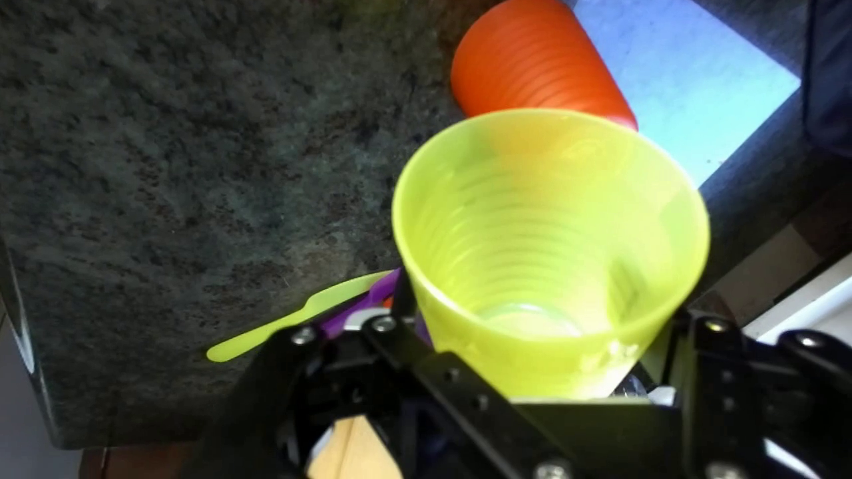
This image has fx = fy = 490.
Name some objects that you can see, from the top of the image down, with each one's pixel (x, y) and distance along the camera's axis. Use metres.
- orange plastic cup: [519, 53], 0.228 m
- purple plastic utensil: [384, 287], 0.397 m
- yellow plastic knife: [324, 300], 0.393 m

